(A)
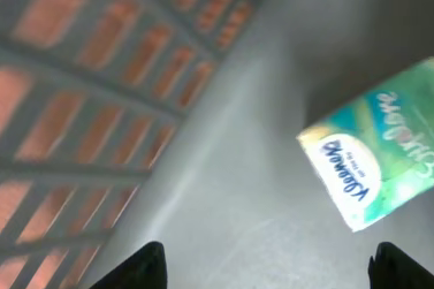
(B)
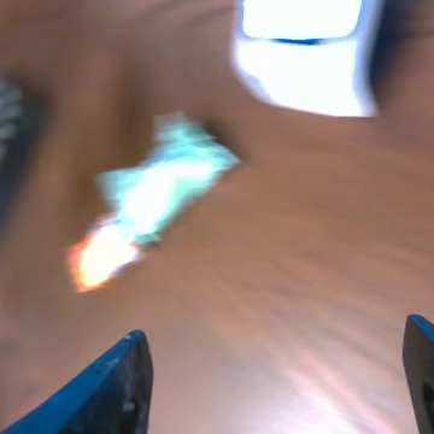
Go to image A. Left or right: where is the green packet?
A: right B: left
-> A: right
